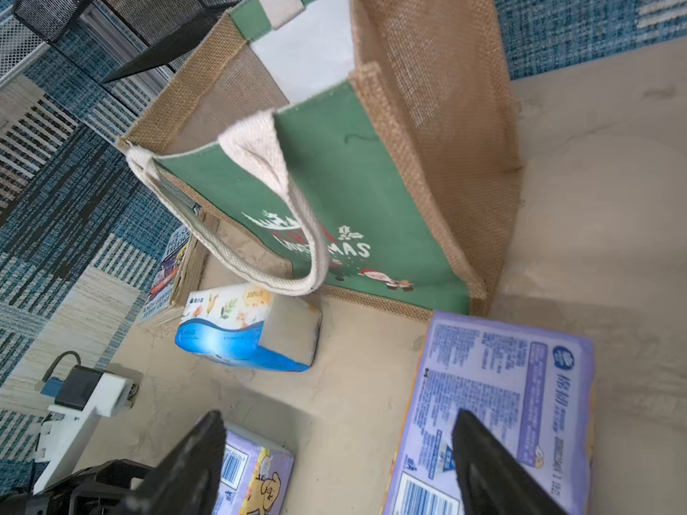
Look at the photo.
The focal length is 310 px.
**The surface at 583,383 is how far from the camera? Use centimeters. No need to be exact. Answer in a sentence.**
The distance from the camera to the surface at 583,383 is 18 cm.

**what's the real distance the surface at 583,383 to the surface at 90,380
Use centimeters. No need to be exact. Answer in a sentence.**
The vector from the surface at 583,383 to the surface at 90,380 has a length of 37 cm.

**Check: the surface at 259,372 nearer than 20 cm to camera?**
no

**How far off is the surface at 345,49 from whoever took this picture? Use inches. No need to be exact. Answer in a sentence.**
In this image, the depth of the surface at 345,49 is roughly 12 in.

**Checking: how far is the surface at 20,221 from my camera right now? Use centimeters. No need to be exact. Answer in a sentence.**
The range from the camera to the surface at 20,221 is 53 cm.

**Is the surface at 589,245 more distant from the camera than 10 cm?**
yes

